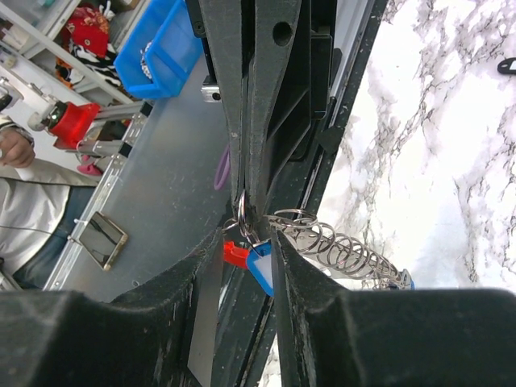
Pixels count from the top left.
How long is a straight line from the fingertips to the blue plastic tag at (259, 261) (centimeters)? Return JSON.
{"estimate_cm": 1.6}
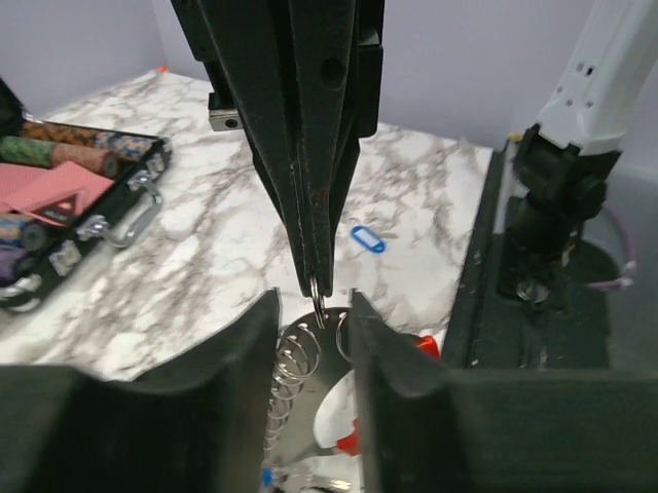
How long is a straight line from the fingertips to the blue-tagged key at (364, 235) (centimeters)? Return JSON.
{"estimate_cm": 34.3}
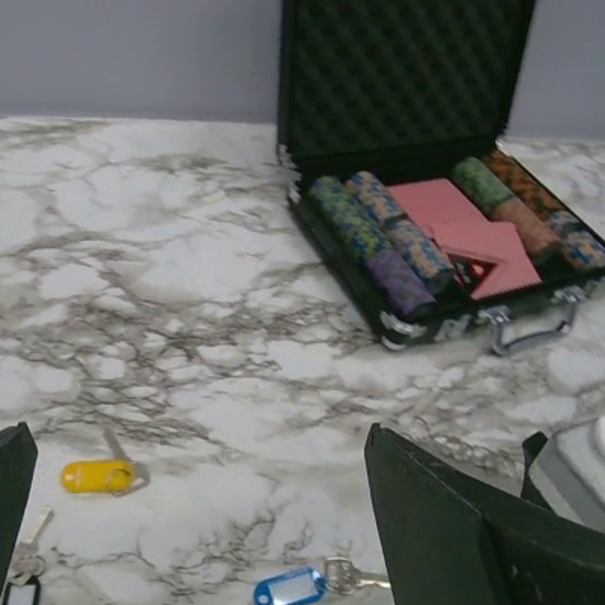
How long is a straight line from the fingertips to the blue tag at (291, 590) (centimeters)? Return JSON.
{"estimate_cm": 26.6}
